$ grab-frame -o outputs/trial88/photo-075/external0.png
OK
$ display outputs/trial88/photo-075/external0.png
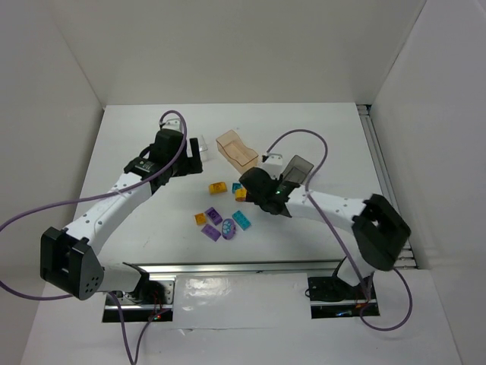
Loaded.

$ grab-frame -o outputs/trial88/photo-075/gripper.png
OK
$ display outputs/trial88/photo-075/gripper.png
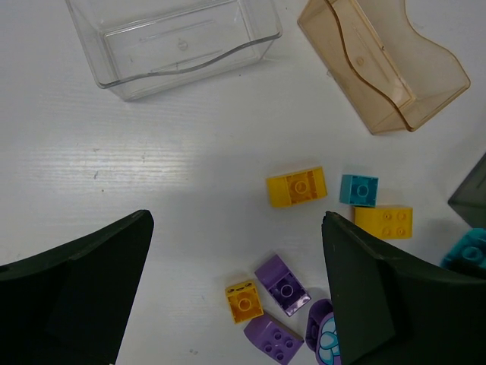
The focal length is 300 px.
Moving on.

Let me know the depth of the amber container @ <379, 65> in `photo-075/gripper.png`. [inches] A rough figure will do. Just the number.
13
